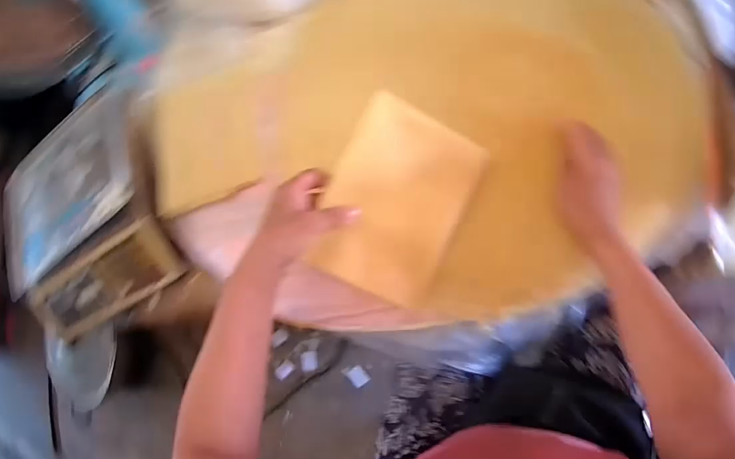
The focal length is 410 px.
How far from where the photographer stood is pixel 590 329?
1.508ft

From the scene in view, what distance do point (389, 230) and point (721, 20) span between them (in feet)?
1.95

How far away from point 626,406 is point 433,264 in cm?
27.3

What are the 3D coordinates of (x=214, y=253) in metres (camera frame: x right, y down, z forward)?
(-0.199, 0.032, 0.507)

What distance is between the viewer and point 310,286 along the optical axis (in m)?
0.47

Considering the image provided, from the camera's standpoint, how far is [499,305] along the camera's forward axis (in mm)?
441

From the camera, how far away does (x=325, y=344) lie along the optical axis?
0.97m

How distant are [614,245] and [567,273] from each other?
8.2cm

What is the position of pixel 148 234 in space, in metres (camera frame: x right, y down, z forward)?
(-0.309, 0.011, 0.516)

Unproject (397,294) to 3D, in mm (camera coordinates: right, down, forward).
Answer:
(31, 69, 432)

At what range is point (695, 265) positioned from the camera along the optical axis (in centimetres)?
54.9

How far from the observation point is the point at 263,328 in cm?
35.5

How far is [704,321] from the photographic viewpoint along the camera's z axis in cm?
65.6

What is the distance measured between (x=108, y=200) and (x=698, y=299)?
1023 mm

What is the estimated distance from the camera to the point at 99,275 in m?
0.53

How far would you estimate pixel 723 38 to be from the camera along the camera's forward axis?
38.1 centimetres
